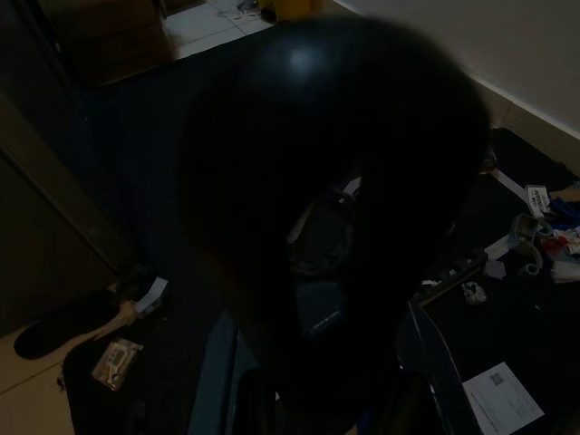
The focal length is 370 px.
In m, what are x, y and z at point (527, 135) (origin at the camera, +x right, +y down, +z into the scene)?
(0.651, -0.226, 1.002)

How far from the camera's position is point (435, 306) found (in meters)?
0.755

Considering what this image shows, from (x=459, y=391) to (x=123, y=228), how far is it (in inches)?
34.27

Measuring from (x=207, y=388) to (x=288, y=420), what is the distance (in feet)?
0.064

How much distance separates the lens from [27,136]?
54.9cm

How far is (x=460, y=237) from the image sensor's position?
853 millimetres

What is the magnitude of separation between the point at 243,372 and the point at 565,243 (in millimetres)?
947

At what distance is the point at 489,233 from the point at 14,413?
1072mm

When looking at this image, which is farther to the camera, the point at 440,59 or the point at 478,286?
the point at 478,286

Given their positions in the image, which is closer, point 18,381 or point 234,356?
point 234,356

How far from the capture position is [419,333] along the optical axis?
0.240ft

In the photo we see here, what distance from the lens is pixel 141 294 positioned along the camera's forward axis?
0.809m

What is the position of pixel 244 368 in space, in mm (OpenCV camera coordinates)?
(-8, 27, 66)

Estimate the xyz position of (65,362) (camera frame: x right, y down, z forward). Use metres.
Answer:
(-0.472, 0.305, 0.766)

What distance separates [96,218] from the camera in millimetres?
710

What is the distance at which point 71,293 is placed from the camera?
2.645 ft

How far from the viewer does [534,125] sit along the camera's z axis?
3.197 feet

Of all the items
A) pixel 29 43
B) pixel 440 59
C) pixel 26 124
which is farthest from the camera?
pixel 29 43

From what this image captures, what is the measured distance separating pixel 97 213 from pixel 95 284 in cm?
20.4

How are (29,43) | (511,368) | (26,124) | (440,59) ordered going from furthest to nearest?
(29,43) > (511,368) > (26,124) > (440,59)

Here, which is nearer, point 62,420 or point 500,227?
point 62,420

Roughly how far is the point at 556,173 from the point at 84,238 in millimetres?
1122

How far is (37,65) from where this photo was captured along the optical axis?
0.806 m
